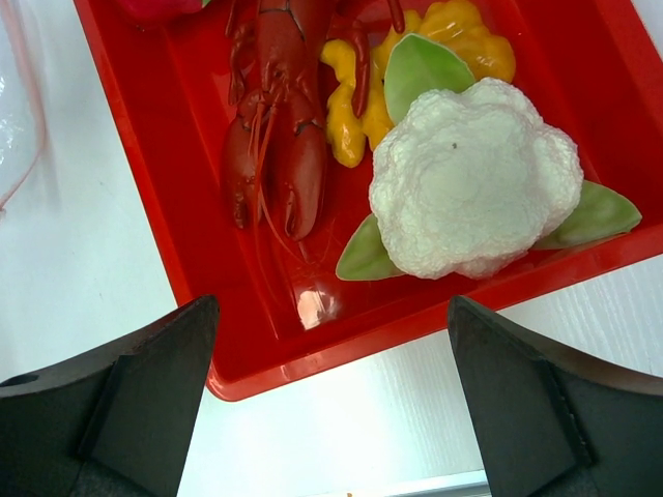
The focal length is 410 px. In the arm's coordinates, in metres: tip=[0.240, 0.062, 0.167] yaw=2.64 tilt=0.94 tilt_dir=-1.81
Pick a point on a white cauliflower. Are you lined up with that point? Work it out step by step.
White cauliflower: pixel (471, 192)
Spot straight below the gripper: (404, 284)
Offset right in the image ≈ 0.048 m
Offset up in the image ≈ 0.050 m
Image right, in the arm's axes = (cos(yaw), sin(yaw)) = (cos(2.64), sin(2.64)) = (-0.877, 0.481)
Image up, in the arm's axes = (-sin(yaw), cos(yaw)) = (-0.481, -0.877)
Move = offset right * image right + offset up * image up = 0.048 * (-0.877, 0.481) + 0.050 * (-0.481, -0.877) = (-0.066, -0.021) m
Target = tip + move = (0.240, 0.062) + (-0.066, -0.021) = (0.174, 0.041) m
Length of the move = sqrt((-0.066)^2 + (-0.021)^2) = 0.069 m
Lined up (within 0.02 m)? 0.069 >= 0.02, so no
